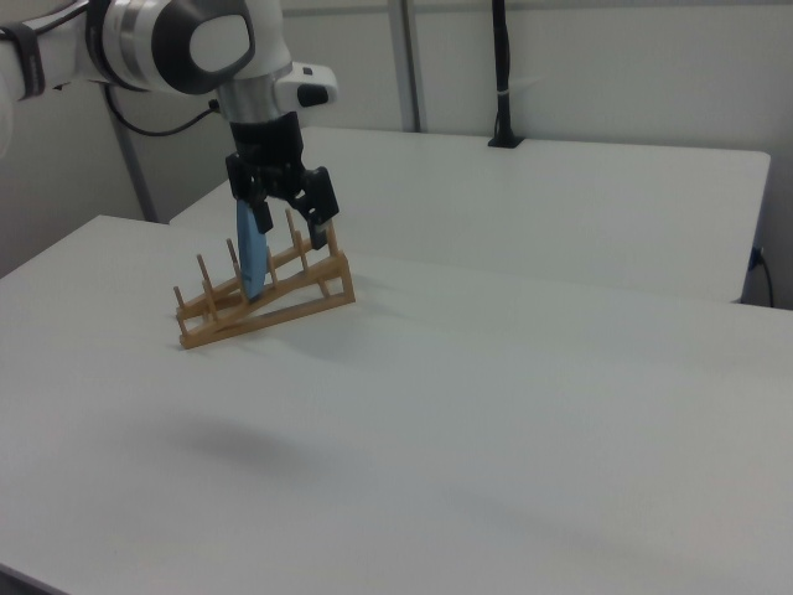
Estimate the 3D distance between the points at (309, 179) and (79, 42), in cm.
26.0
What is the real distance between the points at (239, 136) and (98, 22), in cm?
17.9
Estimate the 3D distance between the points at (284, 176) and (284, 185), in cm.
1.1
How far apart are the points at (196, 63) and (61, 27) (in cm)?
13.9
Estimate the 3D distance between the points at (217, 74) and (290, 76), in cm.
10.4
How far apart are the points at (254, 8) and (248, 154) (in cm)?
15.8
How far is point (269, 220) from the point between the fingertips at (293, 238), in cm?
4.6
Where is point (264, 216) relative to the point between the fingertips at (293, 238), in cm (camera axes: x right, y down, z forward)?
-3.7, -2.9, 1.1
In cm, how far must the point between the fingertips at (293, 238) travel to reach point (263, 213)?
5.0
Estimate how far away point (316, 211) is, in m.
0.854
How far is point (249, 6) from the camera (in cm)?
73.4
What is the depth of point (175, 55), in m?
0.676
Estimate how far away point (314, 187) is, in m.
0.835
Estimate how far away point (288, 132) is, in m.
0.826
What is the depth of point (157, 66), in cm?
67.9
